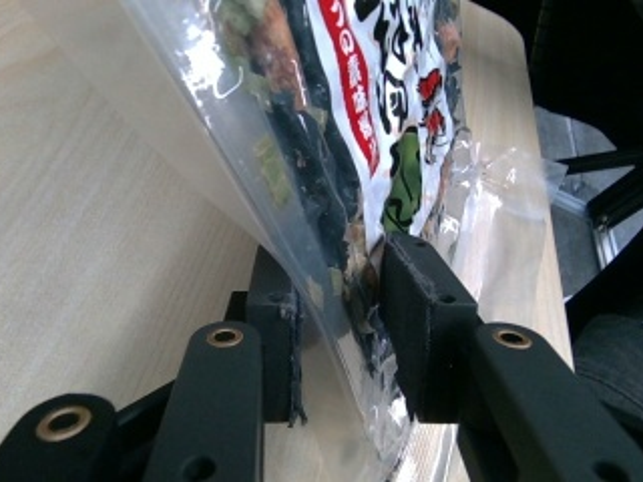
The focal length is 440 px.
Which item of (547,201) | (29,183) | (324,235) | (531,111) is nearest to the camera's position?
(324,235)

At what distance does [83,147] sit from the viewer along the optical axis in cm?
15.7

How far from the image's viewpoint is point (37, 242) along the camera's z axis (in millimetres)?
133

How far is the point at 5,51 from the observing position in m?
0.166

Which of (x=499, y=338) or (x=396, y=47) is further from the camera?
(x=396, y=47)

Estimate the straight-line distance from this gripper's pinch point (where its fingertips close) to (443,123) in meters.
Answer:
0.076

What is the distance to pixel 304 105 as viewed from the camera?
0.082m

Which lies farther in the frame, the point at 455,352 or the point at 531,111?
the point at 531,111

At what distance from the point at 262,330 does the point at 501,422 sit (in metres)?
0.040

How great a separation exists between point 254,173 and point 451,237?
0.461ft

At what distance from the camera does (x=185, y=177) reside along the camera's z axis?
0.163 m

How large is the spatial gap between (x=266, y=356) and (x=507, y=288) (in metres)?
0.153

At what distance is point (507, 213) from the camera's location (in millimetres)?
226

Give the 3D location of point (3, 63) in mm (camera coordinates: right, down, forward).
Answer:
(-125, -70, 163)

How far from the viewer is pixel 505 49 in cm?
33.0

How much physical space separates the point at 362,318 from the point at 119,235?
0.090m

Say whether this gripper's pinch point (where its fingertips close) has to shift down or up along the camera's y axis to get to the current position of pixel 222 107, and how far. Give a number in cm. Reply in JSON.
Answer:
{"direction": "up", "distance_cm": 2.9}

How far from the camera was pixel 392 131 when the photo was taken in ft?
0.370

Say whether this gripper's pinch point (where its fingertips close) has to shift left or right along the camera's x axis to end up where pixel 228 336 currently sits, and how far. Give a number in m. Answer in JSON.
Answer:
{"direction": "left", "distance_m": 0.021}

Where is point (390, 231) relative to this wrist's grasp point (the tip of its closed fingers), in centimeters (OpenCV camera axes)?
(1.3, -0.9, 0.2)

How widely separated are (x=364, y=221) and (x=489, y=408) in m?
0.048

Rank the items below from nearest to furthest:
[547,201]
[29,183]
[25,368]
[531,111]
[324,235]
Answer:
[324,235]
[25,368]
[29,183]
[547,201]
[531,111]

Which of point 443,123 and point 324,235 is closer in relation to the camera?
point 324,235

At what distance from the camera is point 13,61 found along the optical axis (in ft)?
0.542

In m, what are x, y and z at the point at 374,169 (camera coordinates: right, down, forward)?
(0.012, -0.017, 0.103)

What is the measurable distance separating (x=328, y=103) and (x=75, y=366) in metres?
0.100

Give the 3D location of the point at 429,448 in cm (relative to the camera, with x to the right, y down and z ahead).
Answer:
(3.4, 6.6, 13.8)
